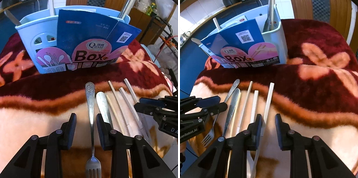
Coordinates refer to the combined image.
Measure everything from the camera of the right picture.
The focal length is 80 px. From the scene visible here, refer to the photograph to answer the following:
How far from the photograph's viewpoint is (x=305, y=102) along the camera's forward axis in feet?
0.390

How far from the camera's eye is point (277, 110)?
125mm

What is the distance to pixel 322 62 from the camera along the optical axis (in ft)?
0.531

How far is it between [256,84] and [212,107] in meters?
0.093

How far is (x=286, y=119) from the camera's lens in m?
0.116

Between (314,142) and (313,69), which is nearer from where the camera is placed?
(314,142)

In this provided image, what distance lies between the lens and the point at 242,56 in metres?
0.144

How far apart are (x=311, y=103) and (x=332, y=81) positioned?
61mm

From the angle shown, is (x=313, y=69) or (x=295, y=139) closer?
(x=295, y=139)

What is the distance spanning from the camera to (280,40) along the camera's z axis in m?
0.123

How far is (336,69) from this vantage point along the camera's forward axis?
132 millimetres

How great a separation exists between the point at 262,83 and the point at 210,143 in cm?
18.1

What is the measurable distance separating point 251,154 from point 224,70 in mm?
215

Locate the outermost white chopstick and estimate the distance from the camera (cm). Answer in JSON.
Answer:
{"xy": [268, 104], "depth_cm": 12.9}

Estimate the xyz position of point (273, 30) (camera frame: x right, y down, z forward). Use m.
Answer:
(0.007, -0.086, 0.101)

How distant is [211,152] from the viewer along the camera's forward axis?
0.042 metres

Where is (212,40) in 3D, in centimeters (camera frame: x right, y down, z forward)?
(-9.5, -8.5, 10.1)

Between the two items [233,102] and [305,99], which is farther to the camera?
[233,102]
